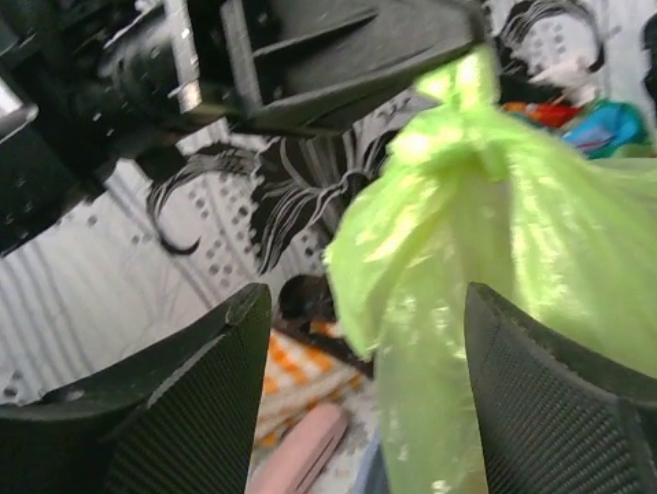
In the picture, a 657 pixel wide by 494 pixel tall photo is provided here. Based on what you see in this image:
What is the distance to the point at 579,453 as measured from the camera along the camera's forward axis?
0.066 metres

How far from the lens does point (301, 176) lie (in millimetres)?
840

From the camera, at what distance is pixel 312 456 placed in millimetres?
650

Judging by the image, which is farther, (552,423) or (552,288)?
(552,288)

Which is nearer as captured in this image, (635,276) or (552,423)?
(552,423)

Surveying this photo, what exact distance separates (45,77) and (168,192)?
0.531 m

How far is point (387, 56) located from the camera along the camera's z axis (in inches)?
5.97

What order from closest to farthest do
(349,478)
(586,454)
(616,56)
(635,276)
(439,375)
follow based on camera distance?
(586,454) → (635,276) → (439,375) → (349,478) → (616,56)

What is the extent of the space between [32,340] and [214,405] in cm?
72.0

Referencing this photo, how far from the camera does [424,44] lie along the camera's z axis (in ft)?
0.479

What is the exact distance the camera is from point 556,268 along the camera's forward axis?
0.141 m

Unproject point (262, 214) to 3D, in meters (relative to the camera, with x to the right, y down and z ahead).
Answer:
(-0.099, -0.050, 0.824)

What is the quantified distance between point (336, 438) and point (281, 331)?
0.174 meters

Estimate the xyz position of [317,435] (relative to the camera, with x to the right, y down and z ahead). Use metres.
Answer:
(-0.013, 0.233, 0.670)

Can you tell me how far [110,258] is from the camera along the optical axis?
2.415 ft

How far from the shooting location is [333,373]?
727 millimetres

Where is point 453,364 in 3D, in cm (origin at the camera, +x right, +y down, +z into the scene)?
(4.1, 3.9, 17.5)

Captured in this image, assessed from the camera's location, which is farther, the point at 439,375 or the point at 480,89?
the point at 439,375

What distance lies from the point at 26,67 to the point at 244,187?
57.6 centimetres

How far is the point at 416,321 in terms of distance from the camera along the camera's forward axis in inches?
7.00

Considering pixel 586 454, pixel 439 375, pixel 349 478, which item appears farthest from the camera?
pixel 349 478

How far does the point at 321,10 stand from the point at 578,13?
0.720 m

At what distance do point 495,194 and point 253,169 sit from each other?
66.4 centimetres
